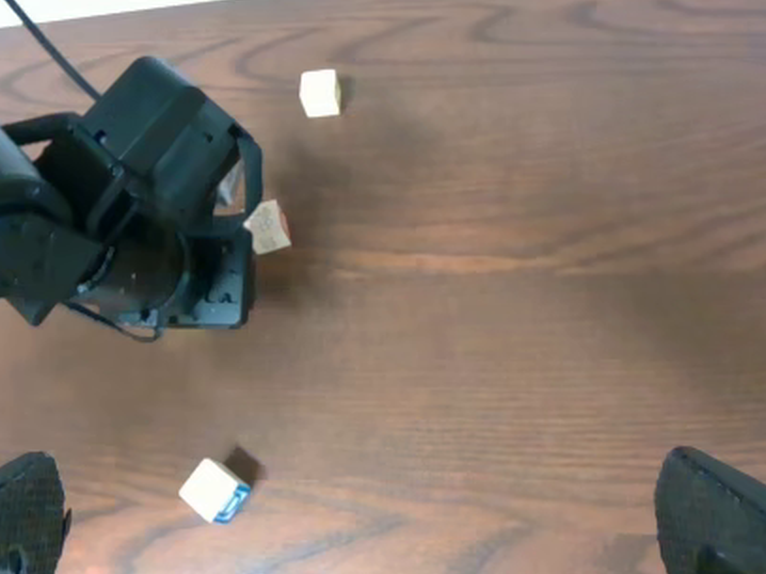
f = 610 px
gripper approach distance the block seen at 215,492	0.238 m.
lateral move to align with the block seen at 215,492	Left by 0.092 m.
